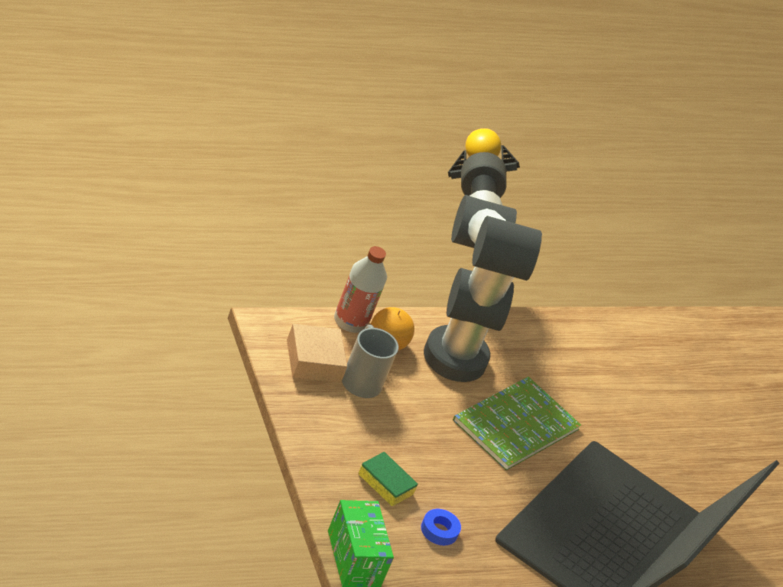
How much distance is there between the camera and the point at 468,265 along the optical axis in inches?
236.59

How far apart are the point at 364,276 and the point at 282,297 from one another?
1.023m

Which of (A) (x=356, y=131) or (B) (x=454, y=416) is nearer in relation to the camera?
(B) (x=454, y=416)

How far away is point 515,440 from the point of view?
186.20 inches

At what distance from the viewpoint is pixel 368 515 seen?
4405 millimetres

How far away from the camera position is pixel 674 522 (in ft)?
15.404

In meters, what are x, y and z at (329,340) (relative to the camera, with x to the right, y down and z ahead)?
(-0.106, 0.081, 4.734)

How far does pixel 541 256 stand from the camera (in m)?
6.106

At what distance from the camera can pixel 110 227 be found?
5.761 meters

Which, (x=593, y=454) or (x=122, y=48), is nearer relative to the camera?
(x=593, y=454)

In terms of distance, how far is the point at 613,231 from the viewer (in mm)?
6246

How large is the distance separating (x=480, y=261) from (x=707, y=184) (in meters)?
1.987

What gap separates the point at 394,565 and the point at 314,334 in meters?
0.487

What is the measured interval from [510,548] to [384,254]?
572 millimetres

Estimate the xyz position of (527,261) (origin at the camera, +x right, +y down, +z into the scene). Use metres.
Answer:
(0.228, -0.053, 4.593)

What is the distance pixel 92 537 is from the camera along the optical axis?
511.8 cm
